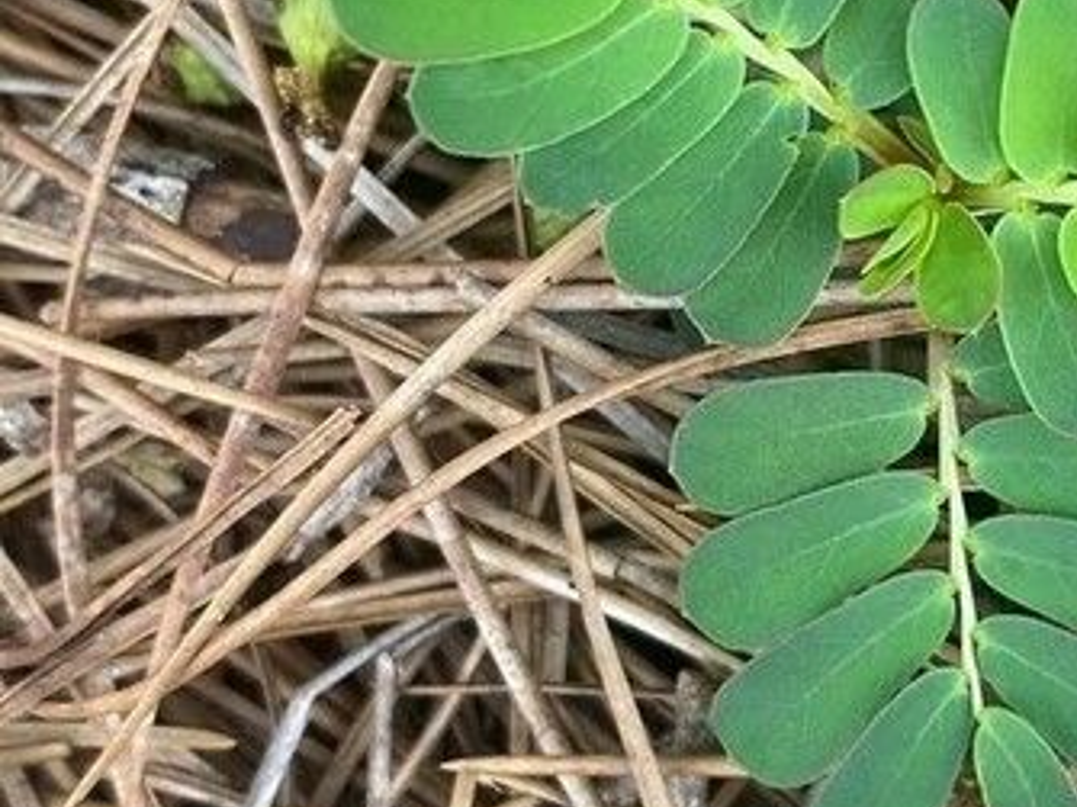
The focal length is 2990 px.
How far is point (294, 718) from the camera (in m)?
0.130
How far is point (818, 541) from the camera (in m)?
0.120
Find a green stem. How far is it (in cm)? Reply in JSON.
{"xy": [956, 516], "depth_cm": 12.2}
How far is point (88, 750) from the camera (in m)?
0.131
